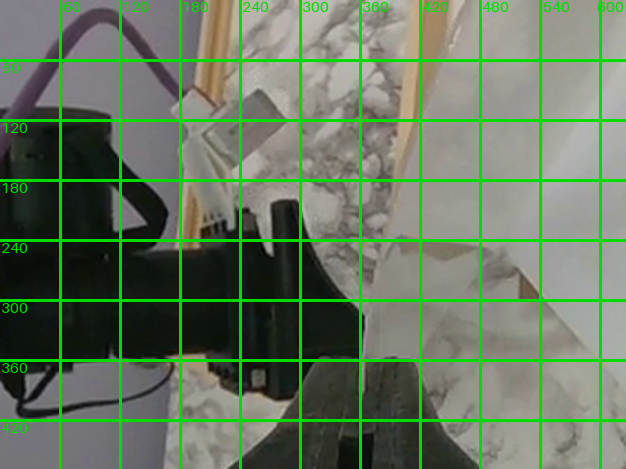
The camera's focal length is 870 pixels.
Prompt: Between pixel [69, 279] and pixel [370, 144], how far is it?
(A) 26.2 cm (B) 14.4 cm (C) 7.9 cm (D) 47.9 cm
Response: (A)

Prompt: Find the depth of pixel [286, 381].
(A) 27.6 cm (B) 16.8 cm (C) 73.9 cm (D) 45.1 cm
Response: (D)

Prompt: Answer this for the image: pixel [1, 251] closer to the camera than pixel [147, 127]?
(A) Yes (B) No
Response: (A)

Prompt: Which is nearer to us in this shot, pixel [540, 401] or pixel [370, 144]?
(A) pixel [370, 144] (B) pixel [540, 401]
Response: (B)

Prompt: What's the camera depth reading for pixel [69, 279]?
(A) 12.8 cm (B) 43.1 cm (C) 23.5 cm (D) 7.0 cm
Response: (B)

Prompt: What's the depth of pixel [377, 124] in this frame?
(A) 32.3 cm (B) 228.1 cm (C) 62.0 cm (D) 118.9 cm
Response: (C)

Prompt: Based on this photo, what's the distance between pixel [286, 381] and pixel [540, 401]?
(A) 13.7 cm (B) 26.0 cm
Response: (A)

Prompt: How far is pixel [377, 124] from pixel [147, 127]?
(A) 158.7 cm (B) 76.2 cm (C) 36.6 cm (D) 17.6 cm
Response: (C)

